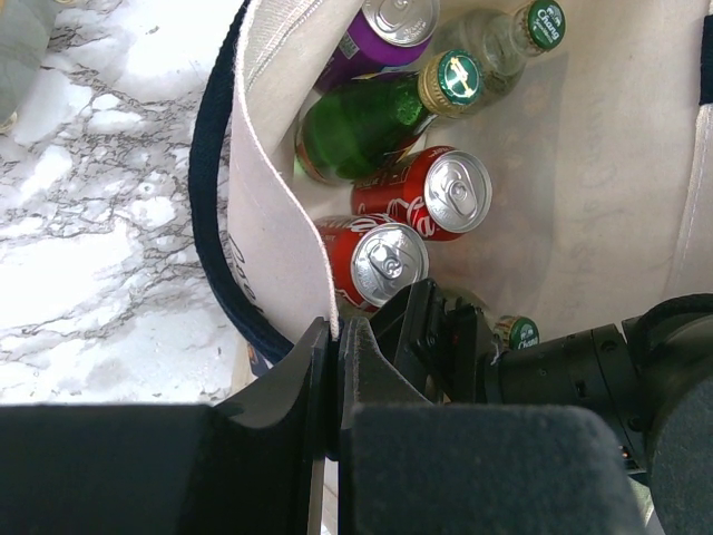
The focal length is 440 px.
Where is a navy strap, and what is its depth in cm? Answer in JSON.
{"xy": [261, 334], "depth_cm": 17.2}
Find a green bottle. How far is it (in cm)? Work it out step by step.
Location: (364, 125)
Endpoints: (369, 77), (408, 149)
Apparent size = sqrt((408 - 369)**2 + (149 - 77)**2) = 82 px
Physical size ~ 4.7 cm
Distance from the camera = focal length * physical size / apparent size = 440 * 4.7 / 82 = 25.2 cm
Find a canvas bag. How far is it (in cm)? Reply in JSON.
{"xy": [593, 234], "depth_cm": 27.6}
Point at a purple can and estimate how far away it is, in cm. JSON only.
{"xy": [390, 33], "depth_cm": 26.6}
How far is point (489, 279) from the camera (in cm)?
34.5
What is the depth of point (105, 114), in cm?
30.3
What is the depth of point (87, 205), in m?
0.304
